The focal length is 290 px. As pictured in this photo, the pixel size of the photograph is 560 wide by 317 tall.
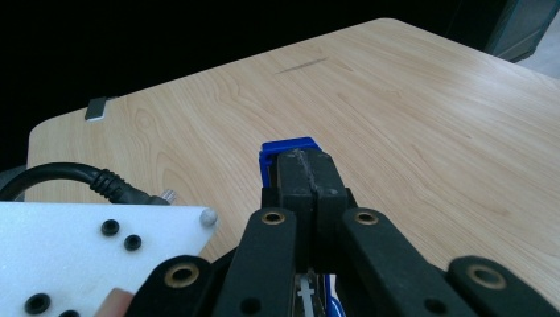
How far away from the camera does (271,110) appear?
1.134 ft

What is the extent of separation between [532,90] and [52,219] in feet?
1.53

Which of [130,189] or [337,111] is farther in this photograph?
[337,111]

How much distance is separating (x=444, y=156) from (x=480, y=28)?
1266mm

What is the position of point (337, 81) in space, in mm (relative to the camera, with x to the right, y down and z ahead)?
(78, -103, 385)

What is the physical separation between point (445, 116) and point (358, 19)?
0.70 metres

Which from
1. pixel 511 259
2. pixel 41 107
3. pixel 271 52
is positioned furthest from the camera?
pixel 41 107

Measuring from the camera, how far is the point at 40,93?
0.53m

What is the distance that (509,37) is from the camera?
1397 mm

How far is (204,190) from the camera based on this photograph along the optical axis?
0.26 m

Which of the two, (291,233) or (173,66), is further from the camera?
(173,66)

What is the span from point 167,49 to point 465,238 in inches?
24.75

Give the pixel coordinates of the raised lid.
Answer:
[291, 143]

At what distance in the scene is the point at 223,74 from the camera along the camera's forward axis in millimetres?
414

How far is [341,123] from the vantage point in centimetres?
32.2

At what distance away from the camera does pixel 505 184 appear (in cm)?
25.1

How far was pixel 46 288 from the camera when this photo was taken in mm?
62

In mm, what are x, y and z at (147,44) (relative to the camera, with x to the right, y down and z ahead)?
(-273, -235, 590)
